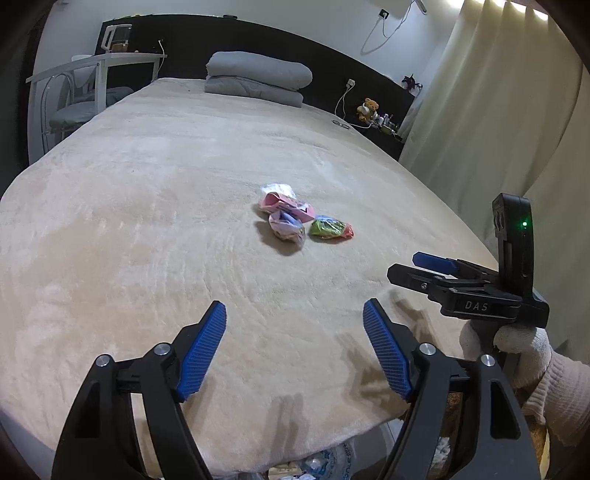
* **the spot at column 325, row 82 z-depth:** 1.578 m.
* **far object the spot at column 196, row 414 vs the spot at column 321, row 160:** The spot at column 321, row 160.
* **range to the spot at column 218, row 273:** 0.234 m.
